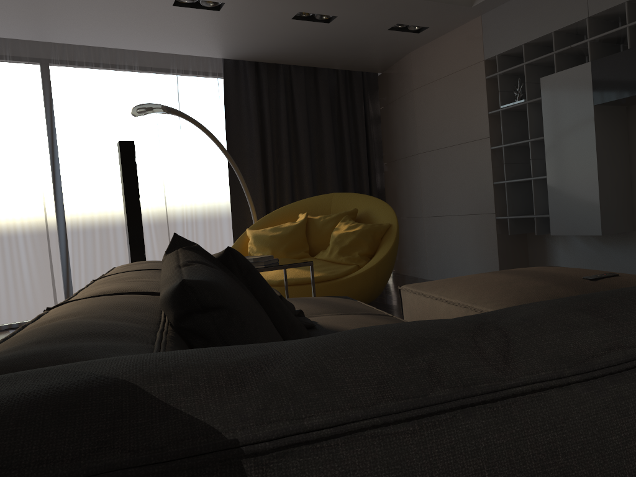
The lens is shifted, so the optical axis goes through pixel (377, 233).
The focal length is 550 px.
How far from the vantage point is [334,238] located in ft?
14.2

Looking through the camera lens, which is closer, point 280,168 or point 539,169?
point 539,169

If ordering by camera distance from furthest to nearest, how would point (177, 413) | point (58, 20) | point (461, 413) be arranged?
1. point (58, 20)
2. point (461, 413)
3. point (177, 413)

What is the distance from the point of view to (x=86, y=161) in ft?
17.4

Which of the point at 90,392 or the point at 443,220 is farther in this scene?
the point at 443,220

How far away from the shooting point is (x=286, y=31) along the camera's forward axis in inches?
196

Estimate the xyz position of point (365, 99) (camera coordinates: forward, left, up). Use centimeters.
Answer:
(678, 15, 165)

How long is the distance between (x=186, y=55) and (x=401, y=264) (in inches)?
134

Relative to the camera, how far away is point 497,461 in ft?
1.44

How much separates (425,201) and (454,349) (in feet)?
18.0

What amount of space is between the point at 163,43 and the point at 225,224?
6.57 ft

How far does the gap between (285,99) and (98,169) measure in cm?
208

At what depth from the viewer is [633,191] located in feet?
13.8

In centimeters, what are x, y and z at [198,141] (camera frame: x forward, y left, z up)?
(594, 195, 99)

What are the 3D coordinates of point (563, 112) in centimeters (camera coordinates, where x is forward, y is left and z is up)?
(426, -144, 94)

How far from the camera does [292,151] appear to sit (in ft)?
20.8

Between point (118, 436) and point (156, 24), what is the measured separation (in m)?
4.86

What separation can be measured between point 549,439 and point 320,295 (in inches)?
139

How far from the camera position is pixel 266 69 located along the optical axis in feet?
19.8

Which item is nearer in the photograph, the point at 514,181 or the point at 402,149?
the point at 514,181

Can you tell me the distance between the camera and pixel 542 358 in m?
0.51

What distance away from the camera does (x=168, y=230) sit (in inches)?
227

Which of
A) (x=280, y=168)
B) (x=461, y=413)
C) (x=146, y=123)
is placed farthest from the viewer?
(x=280, y=168)
